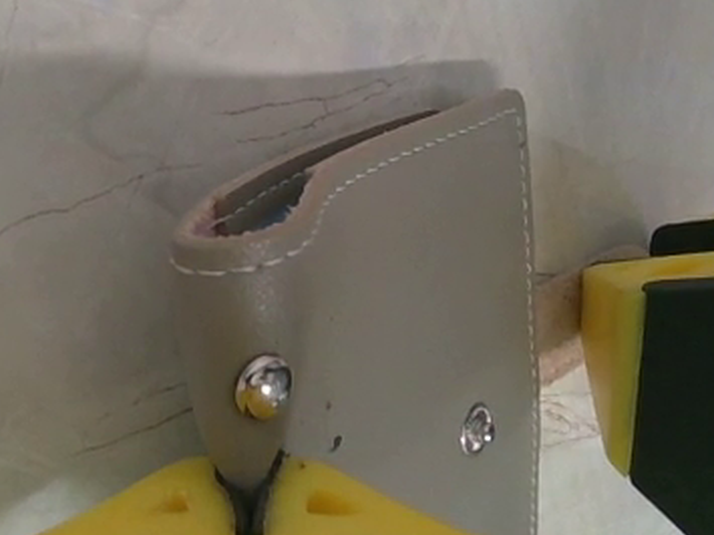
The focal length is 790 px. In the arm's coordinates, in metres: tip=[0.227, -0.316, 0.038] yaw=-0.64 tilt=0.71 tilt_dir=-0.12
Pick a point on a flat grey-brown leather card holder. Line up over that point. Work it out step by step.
Flat grey-brown leather card holder: pixel (411, 310)
Where the gripper would land: (159, 447)
Gap right in the image ~ 0.038 m
Gap up in the image ~ 0.016 m
Image right, in the arm's axes = (cos(yaw), sin(yaw)) = (cos(-0.64), sin(-0.64)) = (0.802, -0.597)
Image up, in the arm's axes = (-sin(yaw), cos(yaw)) = (0.597, 0.802)
Move = gap right * image right + gap up * image up = 0.038 * (0.802, -0.597) + 0.016 * (0.597, 0.802) = (0.040, -0.010) m
Goal = tip + move = (0.227, -0.316) + (0.040, -0.010) = (0.267, -0.326) m
Distance to move = sqrt(0.040**2 + (-0.010)**2) = 0.041 m
Lined up before moving (within 0.02 m)? 0.041 >= 0.02, so no
